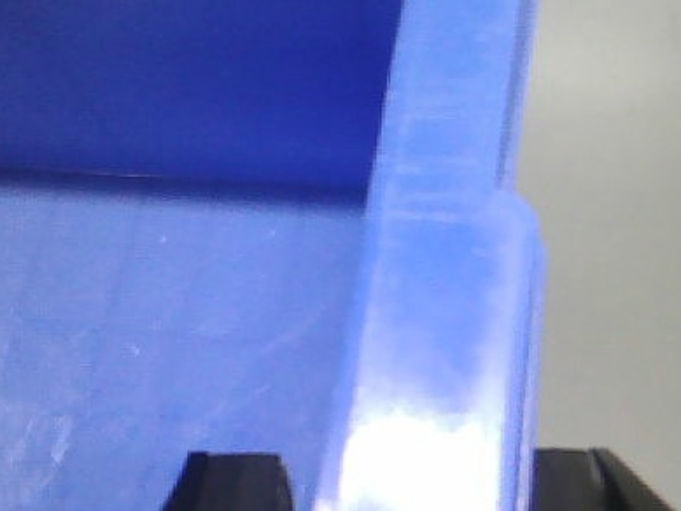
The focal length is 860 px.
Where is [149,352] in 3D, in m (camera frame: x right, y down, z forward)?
(-0.063, 0.032, 0.290)

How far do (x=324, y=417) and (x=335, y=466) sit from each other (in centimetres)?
18.2

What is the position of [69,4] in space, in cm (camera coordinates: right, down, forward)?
(-7.4, -6.9, 24.5)

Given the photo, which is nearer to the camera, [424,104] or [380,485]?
[380,485]

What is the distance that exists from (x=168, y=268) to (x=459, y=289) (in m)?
0.21

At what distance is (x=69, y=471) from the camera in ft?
0.91

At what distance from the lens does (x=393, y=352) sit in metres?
0.10

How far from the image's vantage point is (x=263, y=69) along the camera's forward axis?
0.831ft

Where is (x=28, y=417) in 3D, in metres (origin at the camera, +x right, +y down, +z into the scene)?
(-0.101, 0.053, 0.287)

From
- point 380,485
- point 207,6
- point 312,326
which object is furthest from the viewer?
point 312,326

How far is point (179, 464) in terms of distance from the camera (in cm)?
27.0

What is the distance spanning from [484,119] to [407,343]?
0.112ft

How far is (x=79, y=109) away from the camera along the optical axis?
0.29 m

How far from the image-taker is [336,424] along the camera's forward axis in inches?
3.76

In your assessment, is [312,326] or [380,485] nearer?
[380,485]

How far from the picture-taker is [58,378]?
293mm

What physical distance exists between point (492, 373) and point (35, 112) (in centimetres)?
23.4

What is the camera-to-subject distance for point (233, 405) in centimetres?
27.6

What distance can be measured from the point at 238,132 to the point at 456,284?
190 millimetres

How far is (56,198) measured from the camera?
329mm

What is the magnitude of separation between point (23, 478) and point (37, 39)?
0.14m

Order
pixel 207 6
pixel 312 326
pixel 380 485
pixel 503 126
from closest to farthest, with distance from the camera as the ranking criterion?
pixel 380 485
pixel 503 126
pixel 207 6
pixel 312 326

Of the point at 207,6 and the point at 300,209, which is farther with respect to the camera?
the point at 300,209
